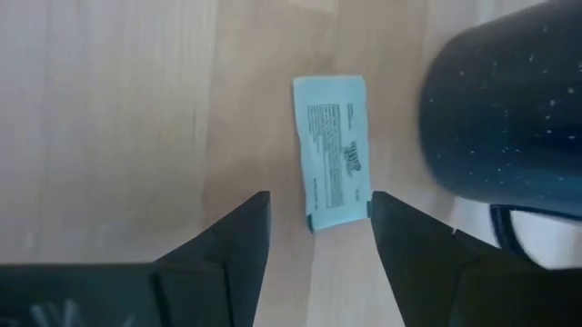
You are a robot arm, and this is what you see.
- distance camera to the pale green paper sachet near (x=334, y=160): 12.8 cm
- viewer distance to the black mug near (x=502, y=127): 10.9 cm
- Euclidean the pale green paper sachet near (x=334, y=160)–the black mug near (x=502, y=127): 6.4 cm
- length (the pale green paper sachet near (x=334, y=160)): 6.4 cm
